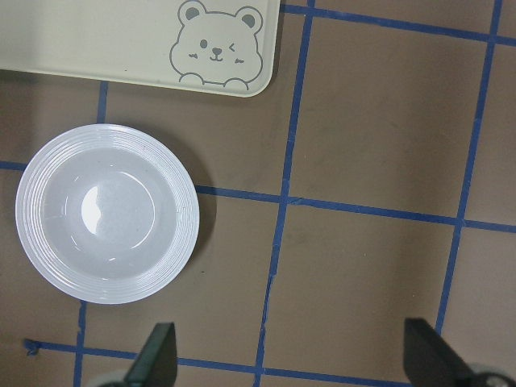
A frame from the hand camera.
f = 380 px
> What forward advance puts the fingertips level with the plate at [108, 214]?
322 mm
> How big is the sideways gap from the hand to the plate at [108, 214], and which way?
Left by 207 mm
